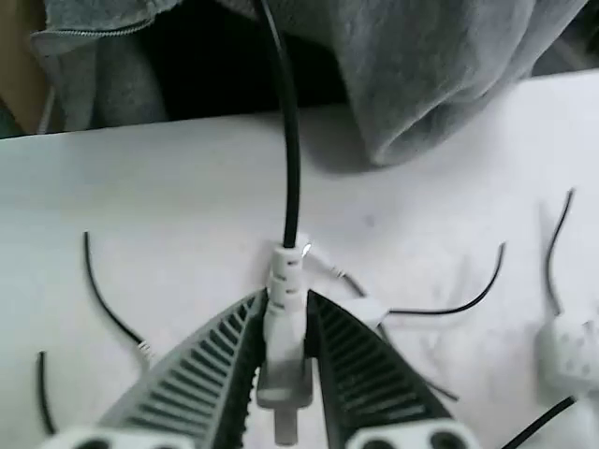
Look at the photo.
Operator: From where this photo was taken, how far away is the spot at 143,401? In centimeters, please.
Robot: 8.4 cm
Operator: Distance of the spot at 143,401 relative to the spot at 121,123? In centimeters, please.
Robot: 40.6 cm
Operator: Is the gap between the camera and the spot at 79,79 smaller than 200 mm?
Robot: no
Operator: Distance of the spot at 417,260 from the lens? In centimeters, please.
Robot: 34.5 cm
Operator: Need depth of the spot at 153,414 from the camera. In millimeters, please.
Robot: 81 mm
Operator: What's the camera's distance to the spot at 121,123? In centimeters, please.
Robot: 43.8 cm
